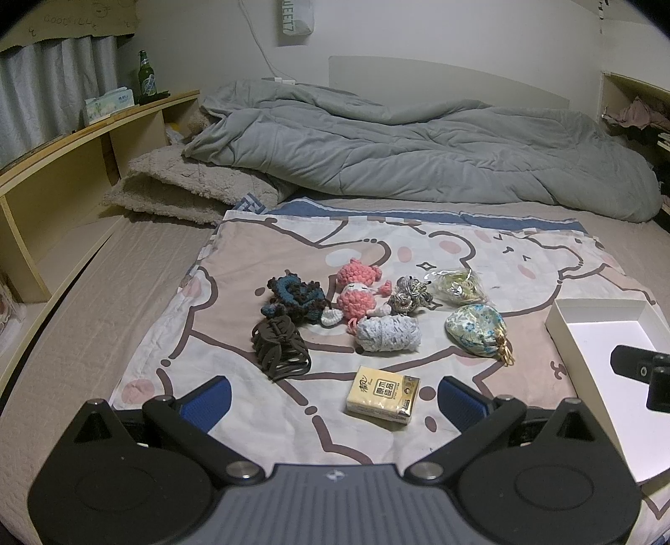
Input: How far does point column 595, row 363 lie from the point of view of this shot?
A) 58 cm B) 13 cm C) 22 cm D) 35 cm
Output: D
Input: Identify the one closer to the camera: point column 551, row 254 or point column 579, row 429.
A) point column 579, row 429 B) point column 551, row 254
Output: A
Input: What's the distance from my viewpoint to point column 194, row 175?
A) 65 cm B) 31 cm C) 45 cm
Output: A
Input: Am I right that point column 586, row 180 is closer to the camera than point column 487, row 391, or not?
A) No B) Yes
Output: A
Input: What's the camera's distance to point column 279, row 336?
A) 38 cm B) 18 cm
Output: A
